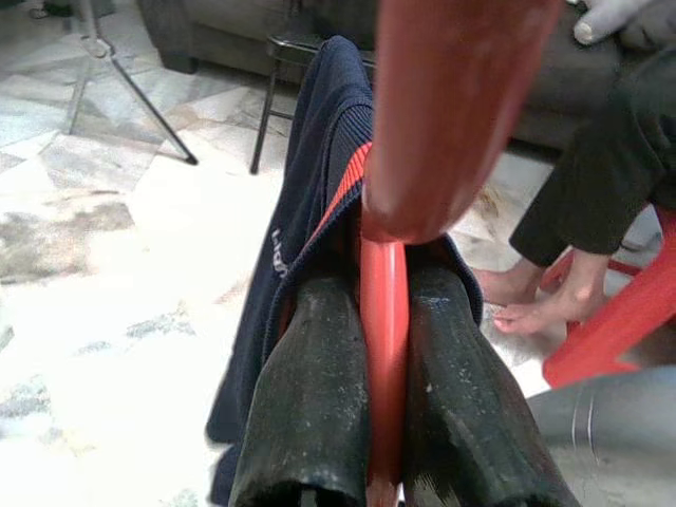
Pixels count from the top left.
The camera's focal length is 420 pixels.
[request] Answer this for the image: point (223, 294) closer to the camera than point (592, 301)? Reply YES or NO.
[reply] NO
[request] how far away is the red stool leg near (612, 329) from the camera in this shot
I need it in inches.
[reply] 30.7
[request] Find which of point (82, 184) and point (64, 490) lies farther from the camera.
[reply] point (82, 184)
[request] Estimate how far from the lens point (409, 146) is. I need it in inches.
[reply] 2.8
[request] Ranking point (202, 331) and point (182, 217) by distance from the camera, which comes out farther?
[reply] point (182, 217)
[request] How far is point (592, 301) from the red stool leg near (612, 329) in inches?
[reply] 2.5
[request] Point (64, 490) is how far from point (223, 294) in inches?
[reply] 17.3
